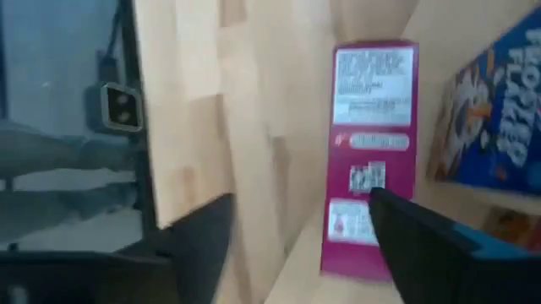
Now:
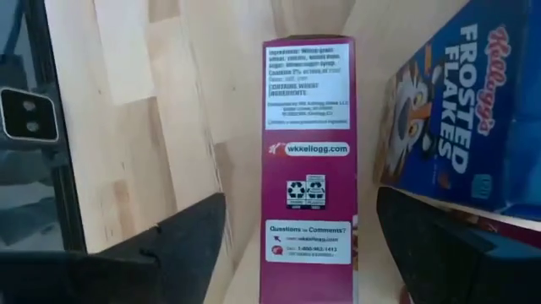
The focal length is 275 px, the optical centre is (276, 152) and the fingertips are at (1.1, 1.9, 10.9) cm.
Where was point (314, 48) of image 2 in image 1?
[381, 52]
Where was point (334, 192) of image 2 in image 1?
[393, 180]
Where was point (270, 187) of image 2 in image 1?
[334, 172]
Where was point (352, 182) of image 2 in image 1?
[411, 171]
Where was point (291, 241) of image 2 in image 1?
[351, 222]
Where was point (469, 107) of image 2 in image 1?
[531, 107]
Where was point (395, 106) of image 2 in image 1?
[453, 106]
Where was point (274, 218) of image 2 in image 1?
[337, 200]
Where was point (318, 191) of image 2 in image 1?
[377, 178]
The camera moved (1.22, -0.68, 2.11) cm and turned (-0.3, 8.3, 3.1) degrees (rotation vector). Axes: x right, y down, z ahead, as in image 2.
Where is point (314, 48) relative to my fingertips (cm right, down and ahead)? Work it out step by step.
Same point in image 1: (381, 52)
Lens distortion: small
With the camera's turn undone = (381, 52) rotated by (0.3, -8.3, -3.1) degrees = (332, 50)
Shift in x = 332 - 314 = 18 px
Pixels from centre = 332 - 276 = 56 px
Depth = (focal length * move right - pixels from centre * move ahead) / shift = (275 * 1.22 - 56 * 2.11) / 18 = (335.5 - 118.16) / 18 = 217.34 / 18 = 12.1 cm
Right of the camera = (x - centre x) * depth / focal length = (314 - 276) * 12.1 / 275 = 1.7 cm
Down from the camera = (y - centre y) * depth / focal length = (48 - 152) * 12.1 / 275 = -4.6 cm
From the fingertips = (right, down, depth) - fingertips = (1.7, -4.6, 12.1) - (1.1, 1.9, 10.9) = (0.6, -6.5, 1.2) cm
Between the fingers? no
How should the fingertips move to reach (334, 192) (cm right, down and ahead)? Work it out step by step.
Same point in image 1: (393, 180)
Lens distortion: small
With the camera's turn undone = (393, 180) rotated by (0.3, -8.3, -3.1) degrees = (350, 172)
Shift in y = 172 - 192 = -20 px
Pixels from centre = 172 - 152 = 20 px
Depth = (focal length * move down - pixels from centre * move ahead) / shift = (275 * (-0.68) - 20 * 2.11) / (-20) = (-187 - 42.2) / (-20) = -229.2 / (-20) = 11.5 cm
Right of the camera = (x - centre x) * depth / focal length = (334 - 276) * 11.5 / 275 = 2.4 cm
Down from the camera = (y - centre y) * depth / focal length = (192 - 152) * 11.5 / 275 = 1.7 cm
From the fingertips = (right, down, depth) - fingertips = (2.4, 1.7, 11.5) - (1.1, 1.9, 10.9) = (1.3, -0.2, 0.6) cm
Between the fingers? maybe
